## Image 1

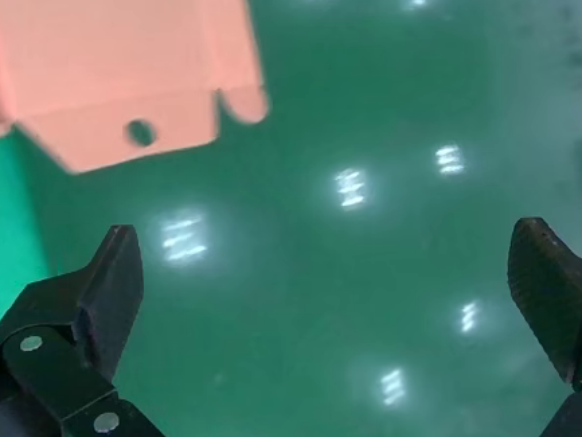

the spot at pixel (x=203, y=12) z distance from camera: 49 centimetres
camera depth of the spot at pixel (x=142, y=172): 48 centimetres
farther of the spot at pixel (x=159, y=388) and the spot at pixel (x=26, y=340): the spot at pixel (x=159, y=388)
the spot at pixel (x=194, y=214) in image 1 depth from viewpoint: 51 centimetres
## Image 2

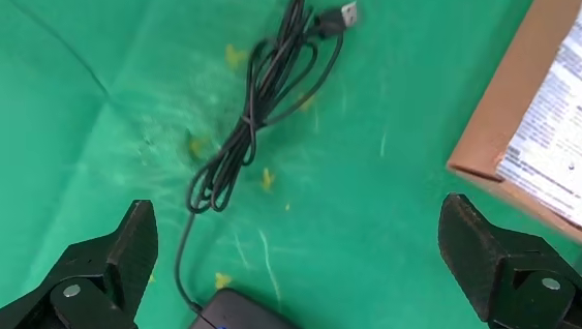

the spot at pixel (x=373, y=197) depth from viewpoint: 30 centimetres
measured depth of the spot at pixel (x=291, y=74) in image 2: 26 centimetres
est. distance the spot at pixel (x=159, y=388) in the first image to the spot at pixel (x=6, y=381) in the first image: 41 centimetres
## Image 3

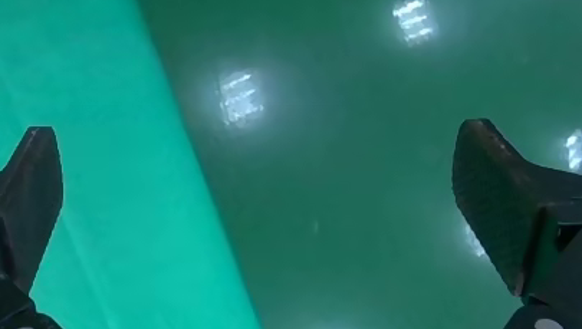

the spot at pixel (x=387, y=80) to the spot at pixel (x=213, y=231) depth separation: 8 centimetres
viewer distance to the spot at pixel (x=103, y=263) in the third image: 39 centimetres
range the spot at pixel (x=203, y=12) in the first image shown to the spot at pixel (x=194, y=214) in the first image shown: 17 centimetres
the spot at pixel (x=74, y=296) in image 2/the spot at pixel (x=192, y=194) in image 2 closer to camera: the spot at pixel (x=74, y=296) in image 2
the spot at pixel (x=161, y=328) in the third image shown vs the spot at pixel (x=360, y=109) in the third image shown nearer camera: the spot at pixel (x=161, y=328) in the third image shown
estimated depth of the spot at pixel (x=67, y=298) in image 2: 9 centimetres
